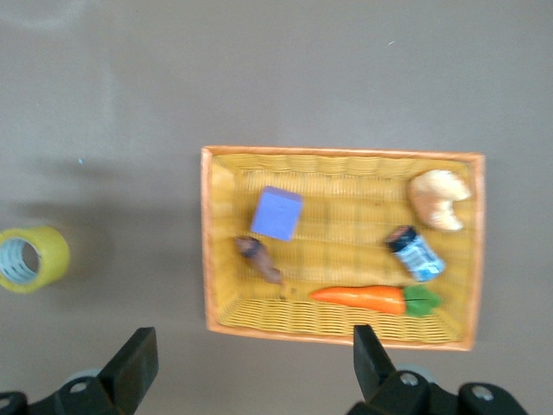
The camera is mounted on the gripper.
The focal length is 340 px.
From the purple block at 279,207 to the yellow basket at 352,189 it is 0.13 m.
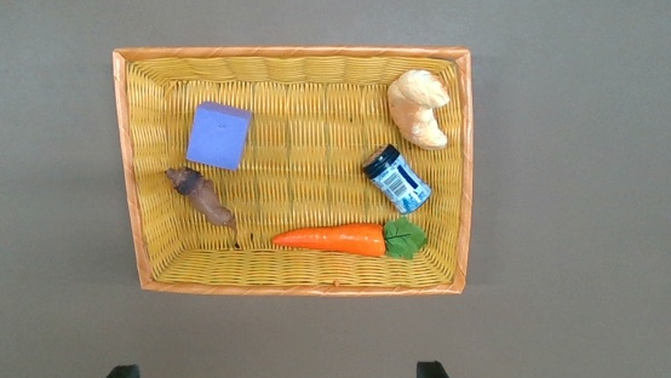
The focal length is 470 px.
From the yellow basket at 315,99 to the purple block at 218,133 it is 0.13 m.
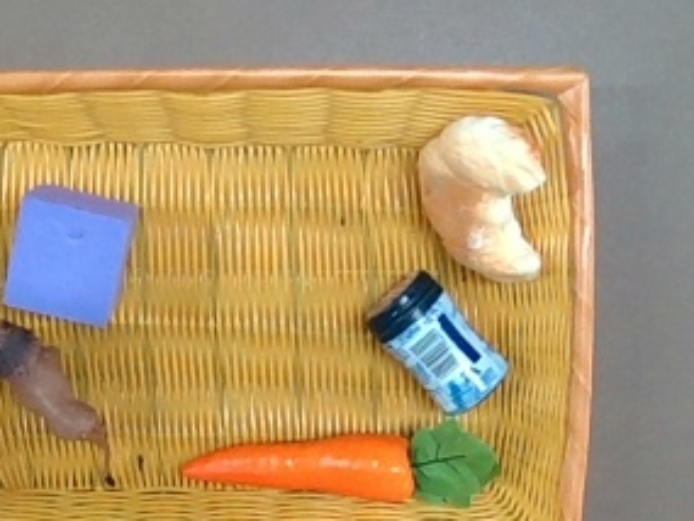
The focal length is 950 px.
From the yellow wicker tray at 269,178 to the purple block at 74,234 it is 0.12 m.
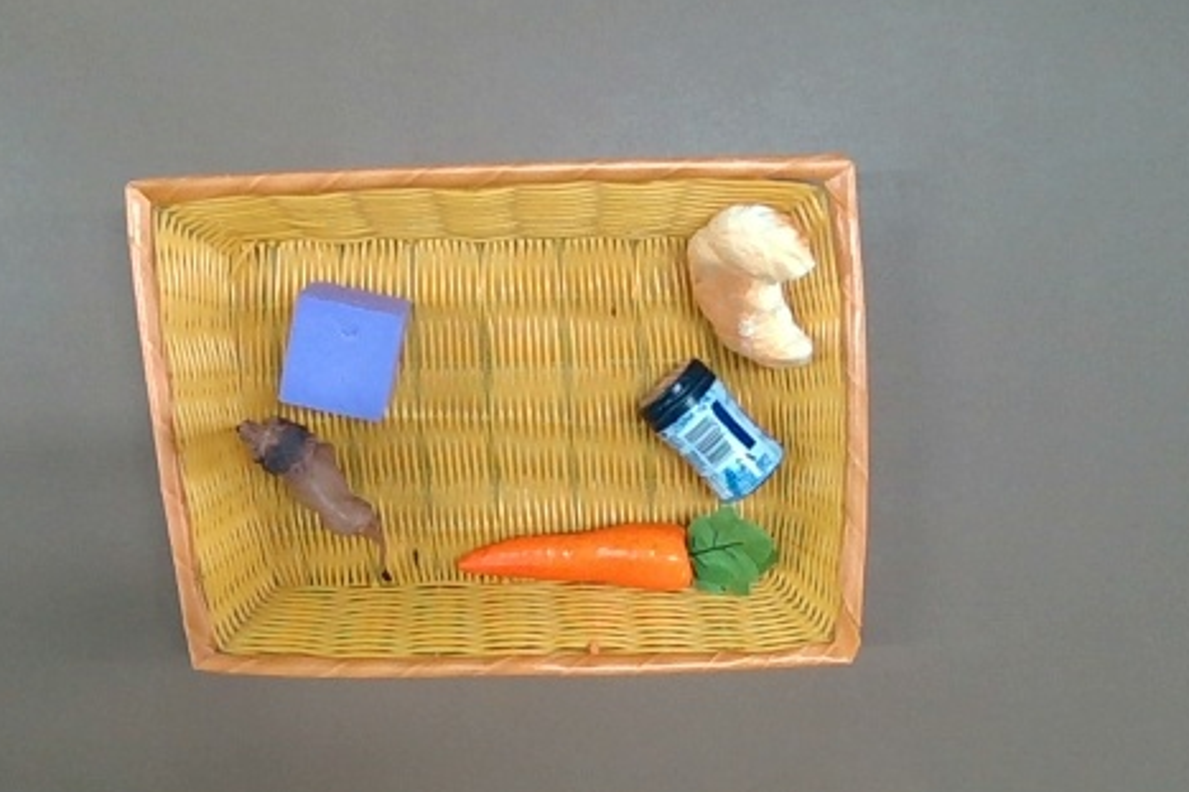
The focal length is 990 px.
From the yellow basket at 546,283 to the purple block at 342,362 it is 0.13 m.
